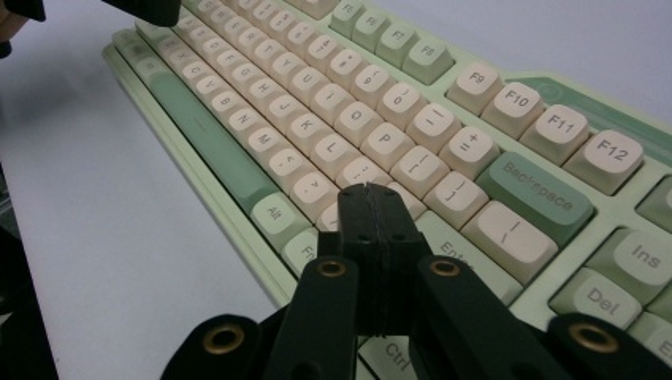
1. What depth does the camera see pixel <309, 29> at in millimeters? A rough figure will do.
~190 mm
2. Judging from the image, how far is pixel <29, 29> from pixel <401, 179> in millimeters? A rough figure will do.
~396 mm
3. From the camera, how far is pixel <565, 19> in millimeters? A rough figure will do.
~209 mm
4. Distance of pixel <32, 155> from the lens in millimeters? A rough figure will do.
~231 mm
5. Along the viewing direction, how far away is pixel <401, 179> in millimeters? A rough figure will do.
~140 mm
